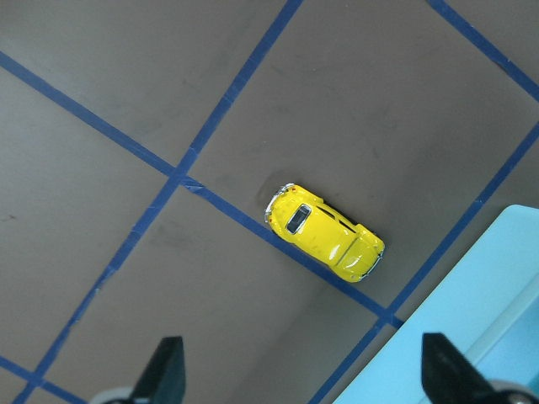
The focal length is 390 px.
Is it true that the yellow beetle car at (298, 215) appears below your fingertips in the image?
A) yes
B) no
B) no
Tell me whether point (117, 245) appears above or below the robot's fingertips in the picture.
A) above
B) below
A) above
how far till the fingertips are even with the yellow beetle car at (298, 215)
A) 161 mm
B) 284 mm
A) 161 mm
